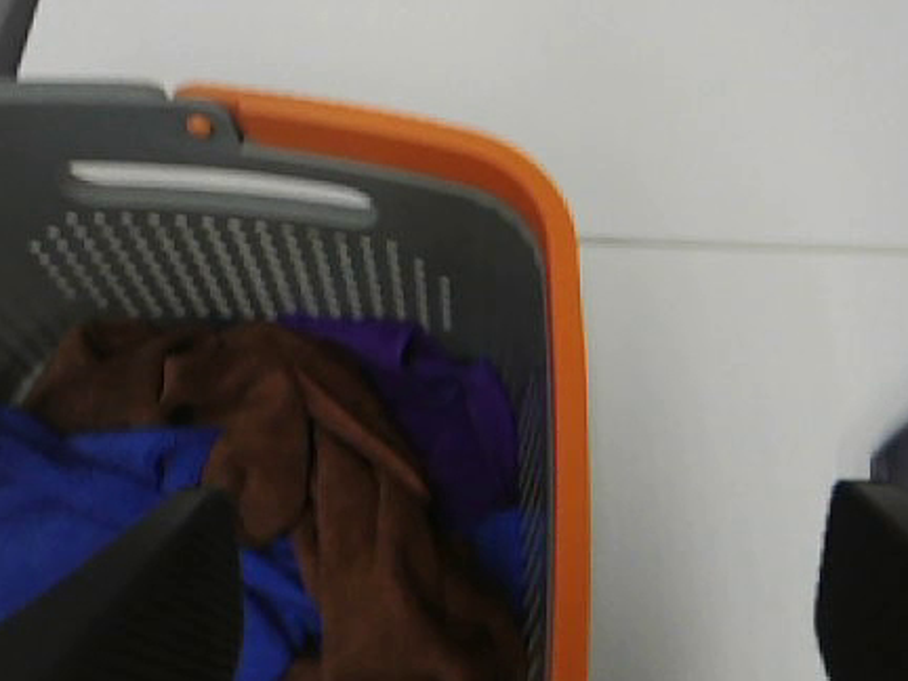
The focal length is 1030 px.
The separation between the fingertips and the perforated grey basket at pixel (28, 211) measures 338 millimeters.
